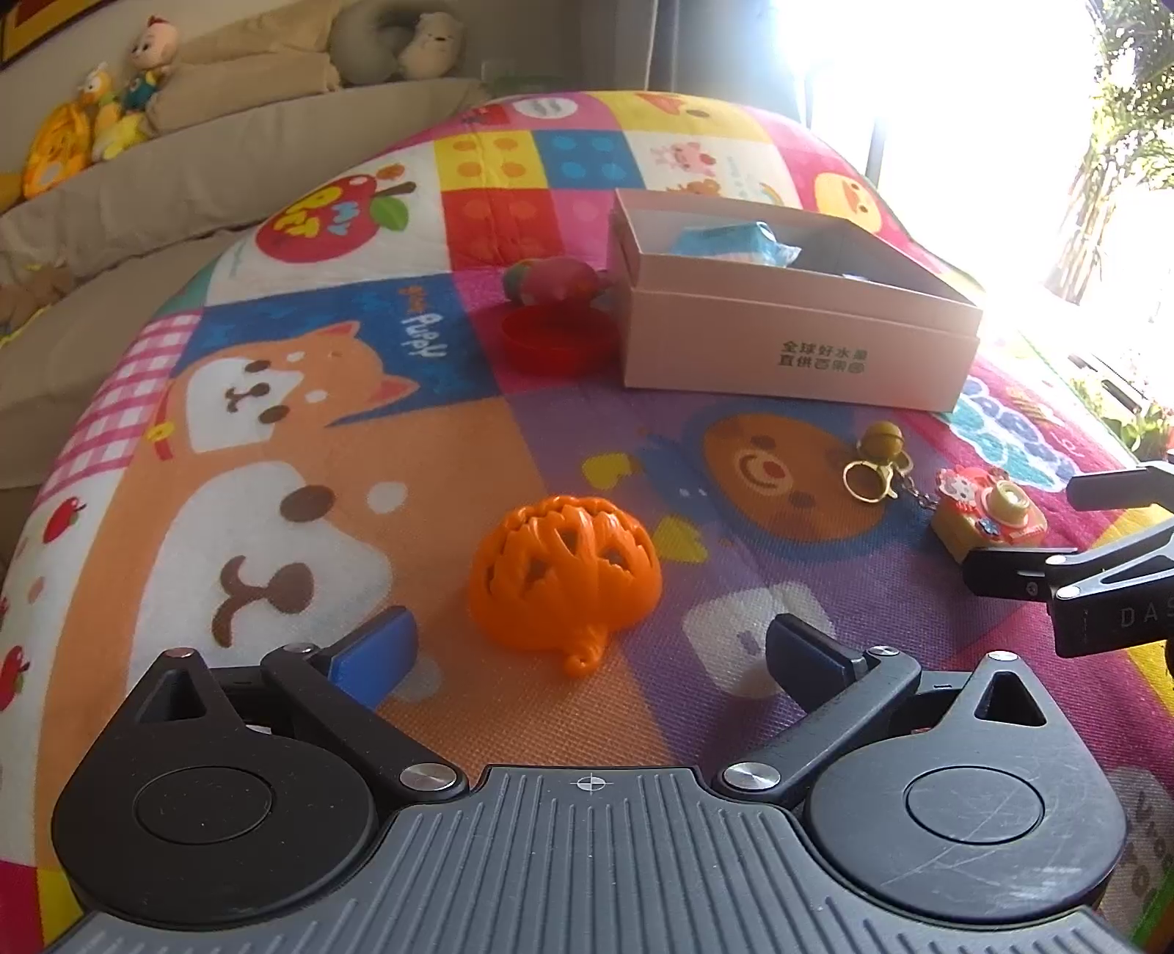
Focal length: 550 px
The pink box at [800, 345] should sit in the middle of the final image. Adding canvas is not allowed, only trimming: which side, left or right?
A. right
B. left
B
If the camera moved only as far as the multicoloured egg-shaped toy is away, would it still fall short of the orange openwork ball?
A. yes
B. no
B
